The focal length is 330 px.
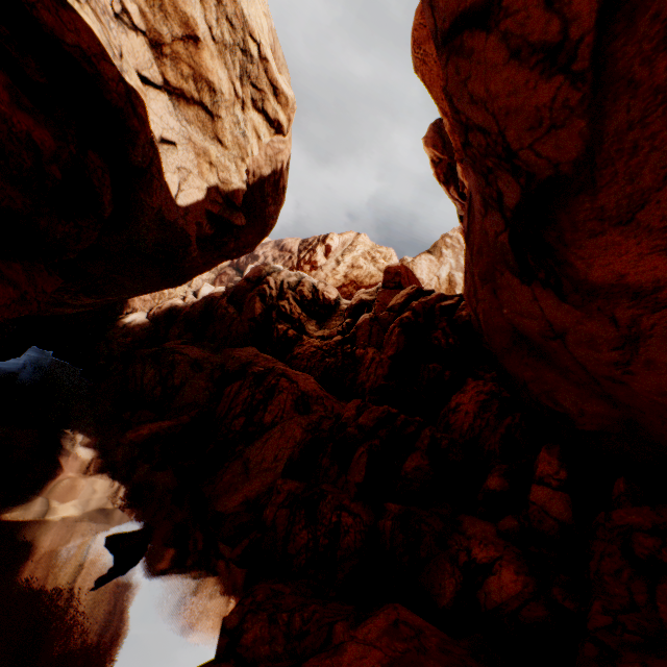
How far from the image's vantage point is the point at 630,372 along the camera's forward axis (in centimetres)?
690

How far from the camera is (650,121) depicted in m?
3.91

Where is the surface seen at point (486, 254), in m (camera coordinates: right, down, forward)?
(4.09, -2.11, 8.93)

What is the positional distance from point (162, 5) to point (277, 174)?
9.80 metres

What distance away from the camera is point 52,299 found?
596 inches

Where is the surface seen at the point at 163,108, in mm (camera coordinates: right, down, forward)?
(-7161, -9439, 14016)

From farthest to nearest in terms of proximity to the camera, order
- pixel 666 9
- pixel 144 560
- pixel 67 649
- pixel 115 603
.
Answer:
pixel 144 560, pixel 115 603, pixel 67 649, pixel 666 9

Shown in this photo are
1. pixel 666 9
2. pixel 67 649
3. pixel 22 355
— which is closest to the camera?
pixel 666 9

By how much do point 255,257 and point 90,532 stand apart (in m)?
34.4

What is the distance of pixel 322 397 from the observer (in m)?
21.1

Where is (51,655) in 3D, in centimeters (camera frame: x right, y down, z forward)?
(-648, 739, 766)

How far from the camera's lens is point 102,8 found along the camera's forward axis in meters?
9.12

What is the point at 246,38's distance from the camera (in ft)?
50.9

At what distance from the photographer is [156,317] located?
35469mm

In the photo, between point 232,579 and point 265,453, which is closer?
point 232,579

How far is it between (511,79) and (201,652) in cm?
1402

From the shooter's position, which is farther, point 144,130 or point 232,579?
point 232,579

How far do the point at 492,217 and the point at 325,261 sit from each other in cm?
3297

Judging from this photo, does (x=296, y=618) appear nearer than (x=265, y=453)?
Yes

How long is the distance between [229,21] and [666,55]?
17.3 m

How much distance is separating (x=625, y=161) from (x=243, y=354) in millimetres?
27183

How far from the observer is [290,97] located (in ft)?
63.5

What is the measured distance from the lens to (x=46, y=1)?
7.45 metres
